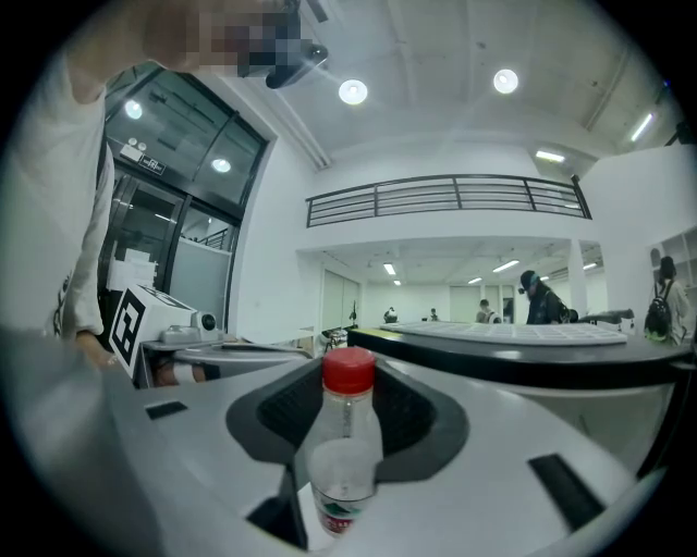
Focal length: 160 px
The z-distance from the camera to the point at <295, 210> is 3.35m.
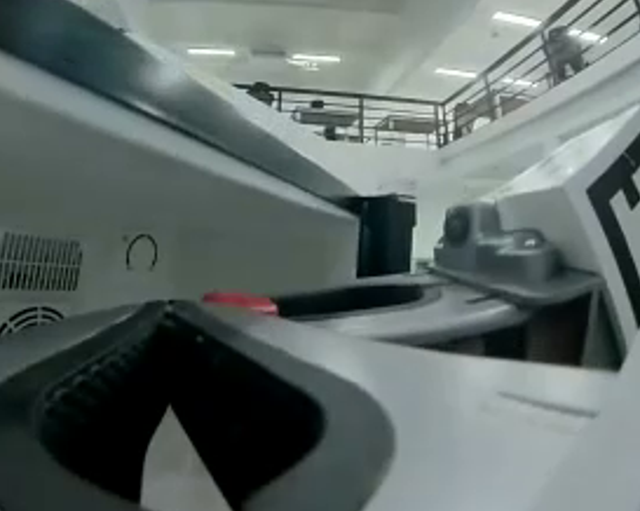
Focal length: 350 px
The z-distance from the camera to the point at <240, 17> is 6.06m.
